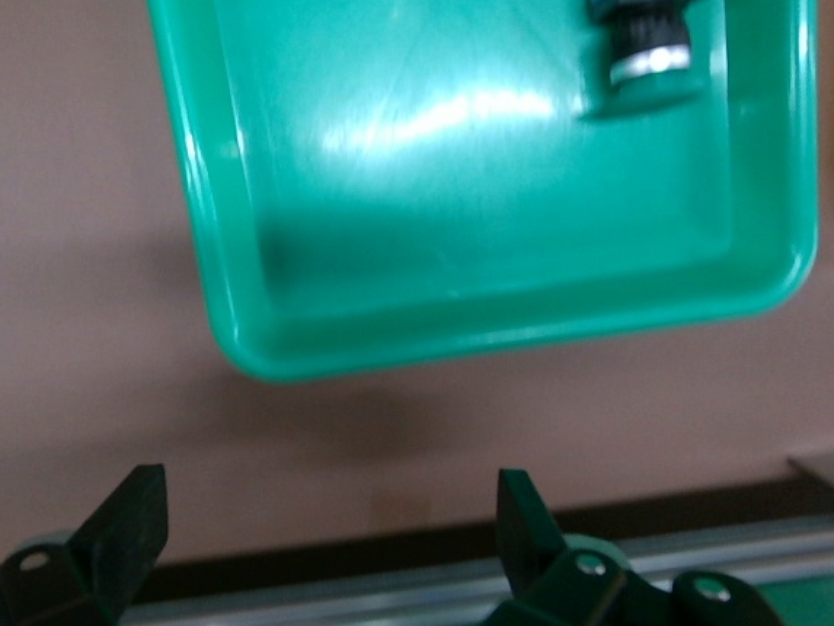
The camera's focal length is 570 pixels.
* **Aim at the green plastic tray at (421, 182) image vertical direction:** Up
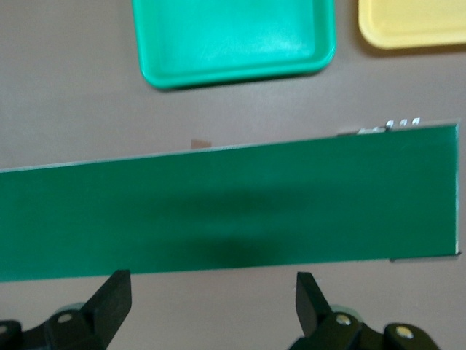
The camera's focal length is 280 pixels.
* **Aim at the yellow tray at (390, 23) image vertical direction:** Up
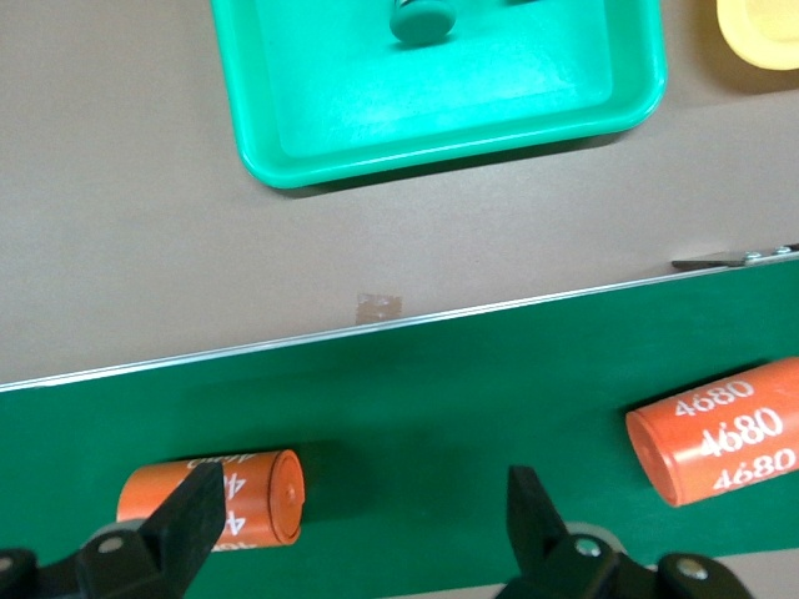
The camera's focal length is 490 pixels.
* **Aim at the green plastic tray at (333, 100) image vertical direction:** Up
